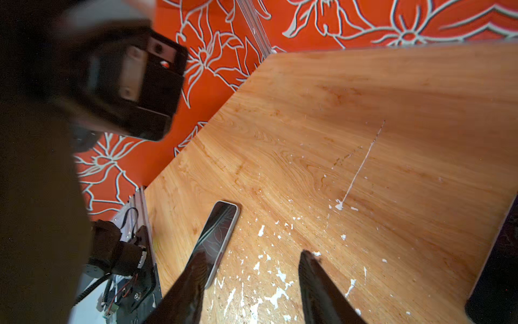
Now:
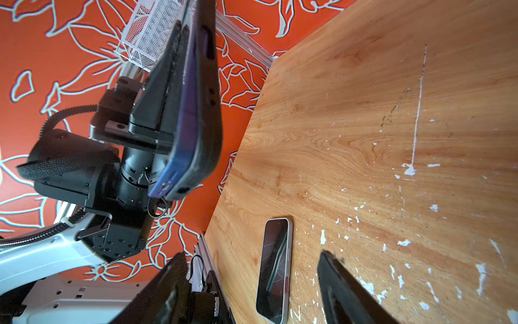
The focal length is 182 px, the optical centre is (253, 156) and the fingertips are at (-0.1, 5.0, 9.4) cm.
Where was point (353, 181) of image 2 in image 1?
[299, 197]
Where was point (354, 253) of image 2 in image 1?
[280, 250]
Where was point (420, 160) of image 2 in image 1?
[348, 202]
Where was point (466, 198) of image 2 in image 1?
[363, 237]
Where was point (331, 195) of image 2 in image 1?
[279, 200]
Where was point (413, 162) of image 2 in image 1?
[343, 201]
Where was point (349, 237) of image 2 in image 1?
[281, 237]
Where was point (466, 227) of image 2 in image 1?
[355, 255]
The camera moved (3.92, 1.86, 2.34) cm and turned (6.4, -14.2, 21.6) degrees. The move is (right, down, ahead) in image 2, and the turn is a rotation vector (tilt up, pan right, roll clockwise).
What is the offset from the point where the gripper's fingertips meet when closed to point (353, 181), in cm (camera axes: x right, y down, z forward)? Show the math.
Match in image 1: (299, 197)
Lens distortion: small, but non-square pixels can throw off triangulation
Estimated depth ≈ 26.6 cm
Right of the camera ≈ 14.7 cm
Down from the camera ≈ 3.4 cm
From the fingertips = (right, down, depth) - fingertips = (14.7, 3.4, 26.6) - (-0.1, 5.0, 9.4) = (14.8, -1.6, 17.2) cm
Is that point where the fingertips would close? no
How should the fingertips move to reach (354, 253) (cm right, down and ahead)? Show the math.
Match in image 1: (280, 250)
Lens distortion: small, but non-square pixels can throw off triangulation
Estimated depth ≈ 23.1 cm
Right of the camera ≈ 12.9 cm
Down from the camera ≈ 11.6 cm
From the fingertips = (right, down, depth) - fingertips = (12.9, 11.6, 23.1) - (-0.1, 5.0, 9.4) = (13.0, 6.6, 13.7) cm
Is that point where the fingertips would close? no
